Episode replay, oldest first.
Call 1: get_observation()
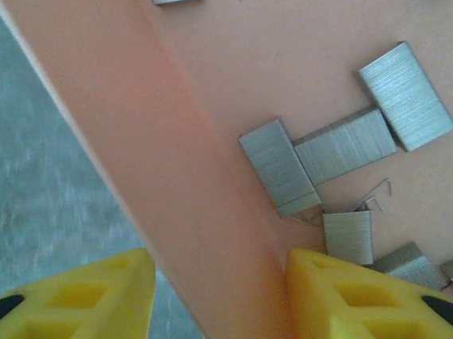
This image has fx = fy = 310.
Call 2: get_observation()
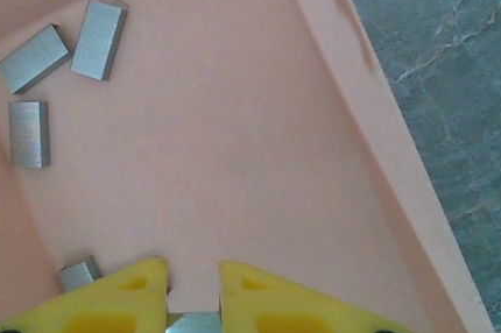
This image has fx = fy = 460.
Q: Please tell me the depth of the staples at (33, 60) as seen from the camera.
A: 16.3 centimeters
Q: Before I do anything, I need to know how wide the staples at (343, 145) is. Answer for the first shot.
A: 1.4 centimeters
